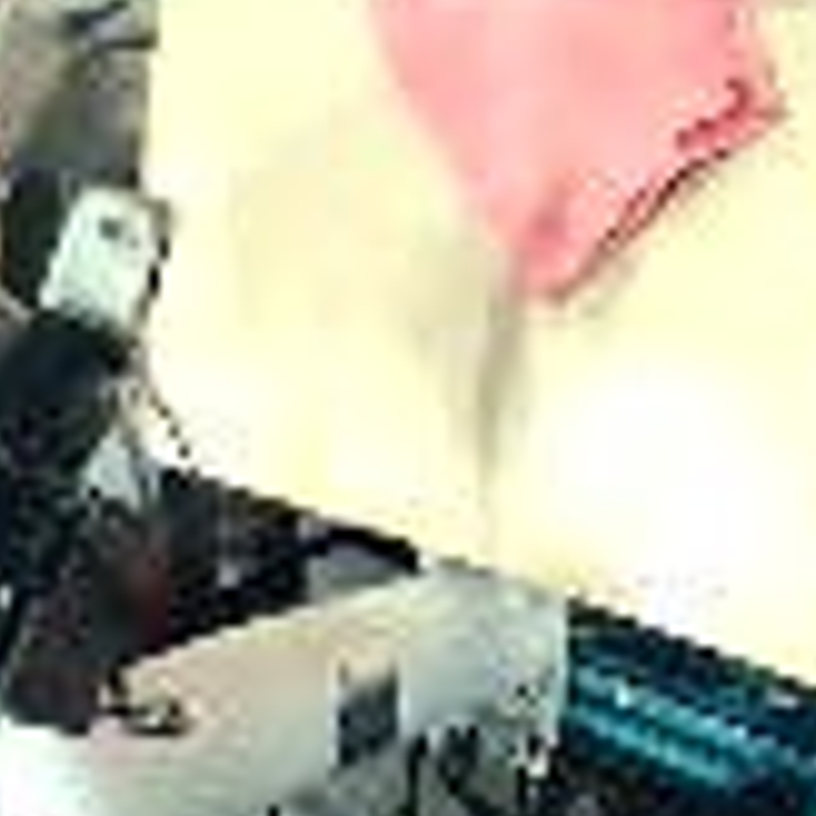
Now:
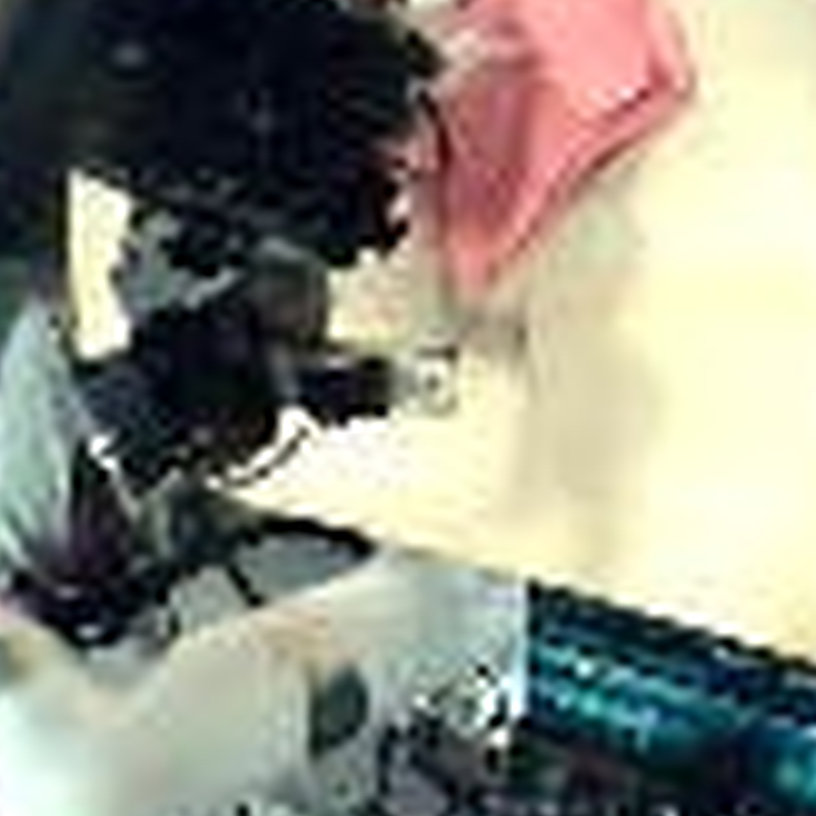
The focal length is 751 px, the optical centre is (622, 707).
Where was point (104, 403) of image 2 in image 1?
moved
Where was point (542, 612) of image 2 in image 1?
[585, 637]
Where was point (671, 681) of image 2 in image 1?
[712, 717]
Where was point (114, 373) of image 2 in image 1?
moved
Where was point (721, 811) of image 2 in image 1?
out of view
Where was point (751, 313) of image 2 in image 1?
out of view
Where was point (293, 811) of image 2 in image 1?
out of view
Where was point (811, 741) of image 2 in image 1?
out of view
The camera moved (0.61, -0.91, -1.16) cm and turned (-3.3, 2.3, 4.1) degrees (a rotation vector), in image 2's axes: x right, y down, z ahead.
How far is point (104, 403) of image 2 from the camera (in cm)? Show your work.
Match in image 1: it moved, so can't triangulate
Depth ≈ 23.7 cm
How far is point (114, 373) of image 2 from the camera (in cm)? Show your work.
Match in image 1: it moved, so can't triangulate
Depth ≈ 23.6 cm
